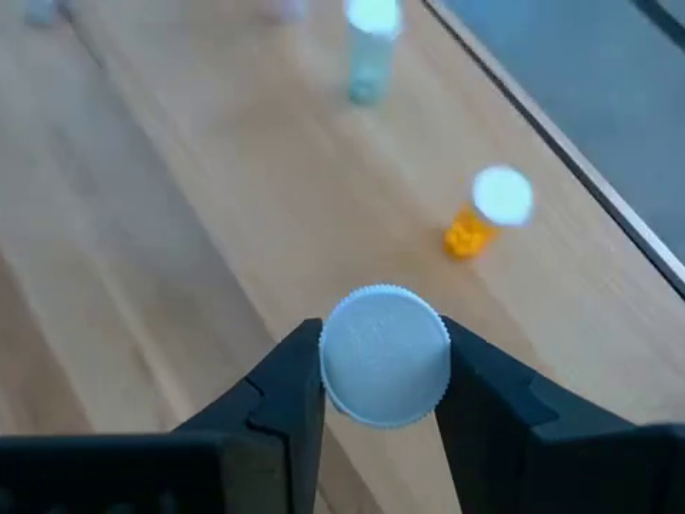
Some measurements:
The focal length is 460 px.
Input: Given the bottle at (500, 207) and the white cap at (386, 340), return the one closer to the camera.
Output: the white cap
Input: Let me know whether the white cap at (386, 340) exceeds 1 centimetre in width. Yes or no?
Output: yes
